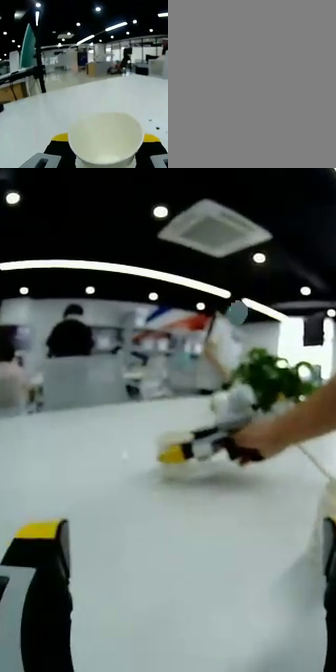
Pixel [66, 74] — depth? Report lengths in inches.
239.5
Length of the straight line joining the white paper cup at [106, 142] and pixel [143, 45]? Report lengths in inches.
240.2
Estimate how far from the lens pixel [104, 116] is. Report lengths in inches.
4.1
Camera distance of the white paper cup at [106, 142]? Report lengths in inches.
4.0
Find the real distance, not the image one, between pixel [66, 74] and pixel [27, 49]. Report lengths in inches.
222.9
